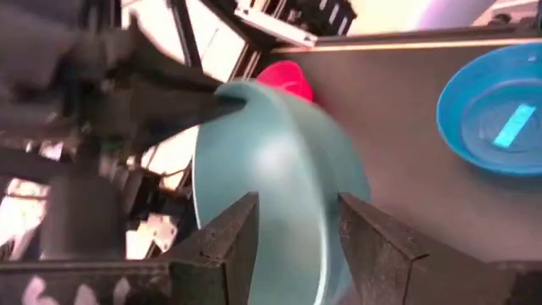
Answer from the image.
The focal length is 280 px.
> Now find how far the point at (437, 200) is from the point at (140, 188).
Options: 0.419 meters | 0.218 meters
0.419 meters
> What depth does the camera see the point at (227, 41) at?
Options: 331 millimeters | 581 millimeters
581 millimeters
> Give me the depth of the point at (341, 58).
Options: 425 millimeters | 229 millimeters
425 millimeters
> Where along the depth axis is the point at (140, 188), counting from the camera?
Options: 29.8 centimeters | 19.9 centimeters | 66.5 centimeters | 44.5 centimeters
44.5 centimeters
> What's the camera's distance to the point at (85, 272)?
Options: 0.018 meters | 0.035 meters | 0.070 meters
0.035 meters
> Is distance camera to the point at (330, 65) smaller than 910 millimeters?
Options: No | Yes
Yes
